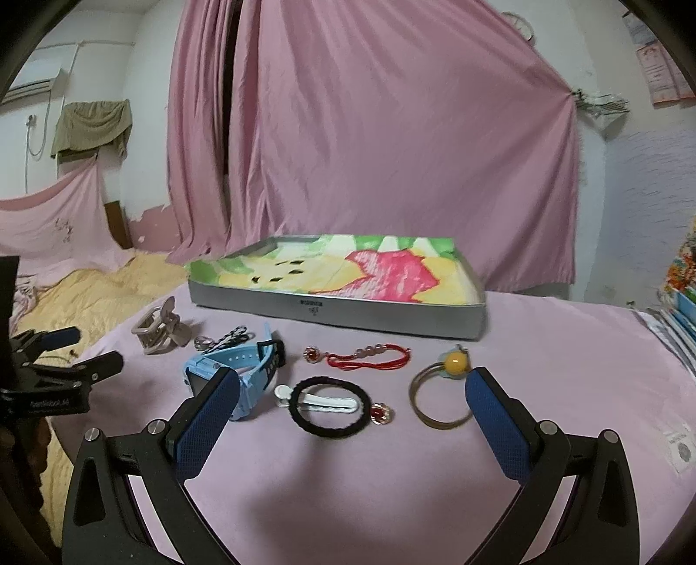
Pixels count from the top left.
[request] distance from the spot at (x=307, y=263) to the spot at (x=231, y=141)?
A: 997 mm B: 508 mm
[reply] A
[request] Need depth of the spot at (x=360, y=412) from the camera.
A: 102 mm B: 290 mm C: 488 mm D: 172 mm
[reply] D
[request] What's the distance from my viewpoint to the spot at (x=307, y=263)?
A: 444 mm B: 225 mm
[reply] A
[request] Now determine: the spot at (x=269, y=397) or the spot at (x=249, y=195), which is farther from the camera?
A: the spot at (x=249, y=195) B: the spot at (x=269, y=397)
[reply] A
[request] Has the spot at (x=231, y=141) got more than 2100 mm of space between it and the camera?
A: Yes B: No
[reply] B
